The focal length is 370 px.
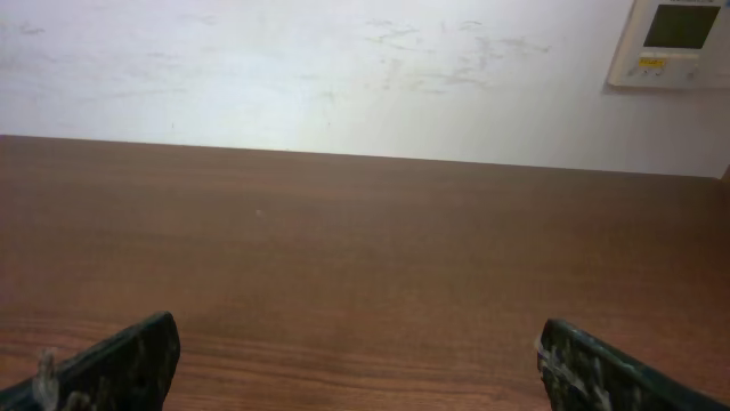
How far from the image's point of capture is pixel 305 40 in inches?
21.51

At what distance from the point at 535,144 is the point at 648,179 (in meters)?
0.19

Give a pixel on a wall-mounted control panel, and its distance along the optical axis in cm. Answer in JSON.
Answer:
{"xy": [673, 40], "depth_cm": 51.0}

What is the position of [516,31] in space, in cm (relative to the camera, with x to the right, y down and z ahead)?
(22.0, -24.7, 52.6)

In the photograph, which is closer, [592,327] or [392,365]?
[392,365]

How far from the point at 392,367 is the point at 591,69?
0.53m

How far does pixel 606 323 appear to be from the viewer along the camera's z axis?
32.8cm

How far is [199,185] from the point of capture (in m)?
0.51

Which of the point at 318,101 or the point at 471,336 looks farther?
the point at 318,101

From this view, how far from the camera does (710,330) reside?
0.33 meters

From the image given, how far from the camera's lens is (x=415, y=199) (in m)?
0.51

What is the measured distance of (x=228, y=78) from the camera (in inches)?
22.75

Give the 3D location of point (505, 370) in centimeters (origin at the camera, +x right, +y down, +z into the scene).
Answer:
(11.0, 12.8, 28.3)

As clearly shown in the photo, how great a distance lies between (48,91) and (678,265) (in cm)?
92.3

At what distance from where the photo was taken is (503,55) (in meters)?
0.54

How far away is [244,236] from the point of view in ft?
1.37

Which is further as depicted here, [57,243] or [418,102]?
[418,102]

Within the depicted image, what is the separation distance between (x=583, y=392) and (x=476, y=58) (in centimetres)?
54.7
